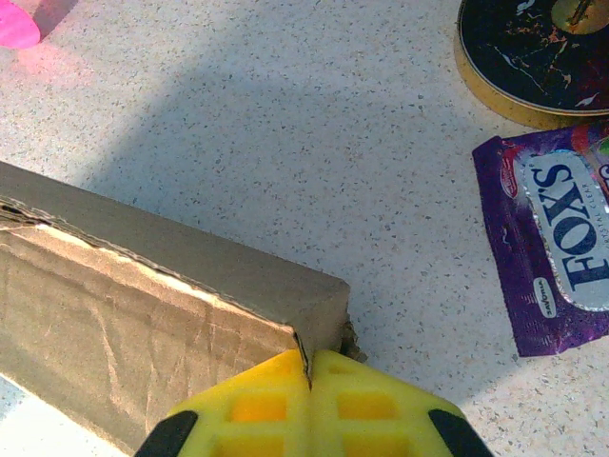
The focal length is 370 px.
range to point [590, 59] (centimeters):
23.6
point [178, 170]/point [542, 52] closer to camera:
point [542, 52]
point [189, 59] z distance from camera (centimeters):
35.7
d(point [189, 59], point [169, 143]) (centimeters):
8.9
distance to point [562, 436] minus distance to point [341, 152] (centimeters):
-8.2
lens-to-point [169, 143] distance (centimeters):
33.7
